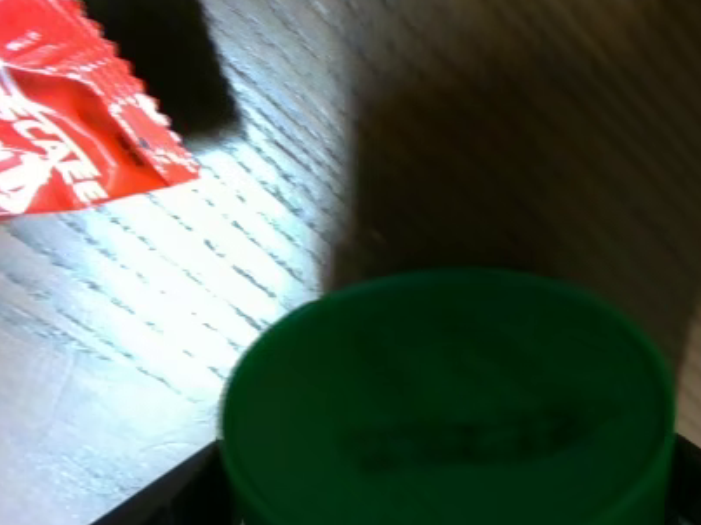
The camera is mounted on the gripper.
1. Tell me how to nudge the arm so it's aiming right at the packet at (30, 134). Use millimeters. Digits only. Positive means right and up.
(-63, +56)
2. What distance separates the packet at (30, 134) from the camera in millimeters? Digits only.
86
